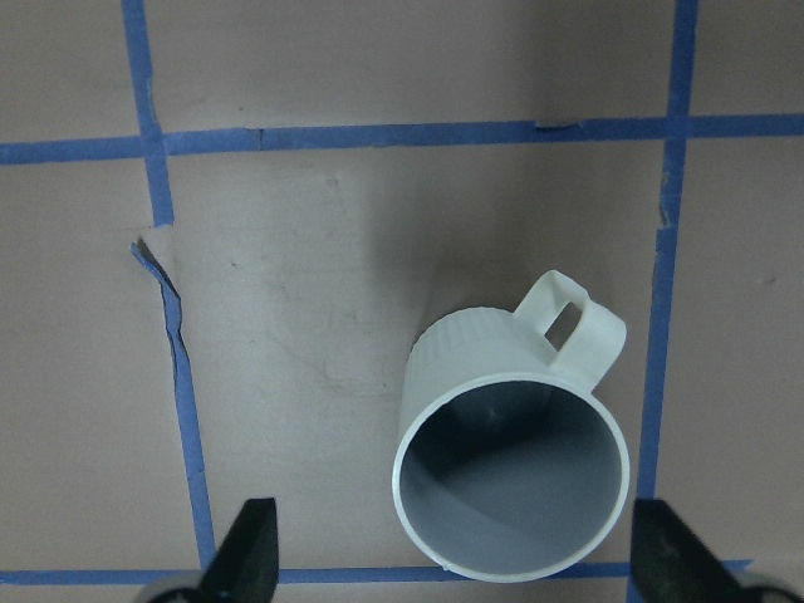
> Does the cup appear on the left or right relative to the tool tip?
right
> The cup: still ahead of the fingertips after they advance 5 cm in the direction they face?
yes
